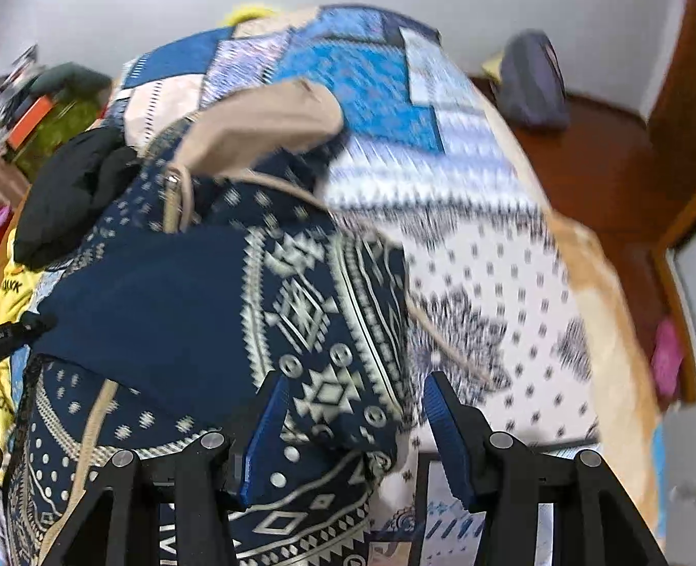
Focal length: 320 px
[INFO] pixel of the patchwork bedspread: (373,81)
[INFO] the navy hoodie located at (312,317) camera distance: 19.5 cm
[INFO] beige-lined hood pixel: (271,117)
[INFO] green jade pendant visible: no
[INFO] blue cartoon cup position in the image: no blue cartoon cup visible
[INFO] pixel (173,200) depth: 24.4 cm
[INFO] pixel (236,45) depth estimate: 50.9 cm
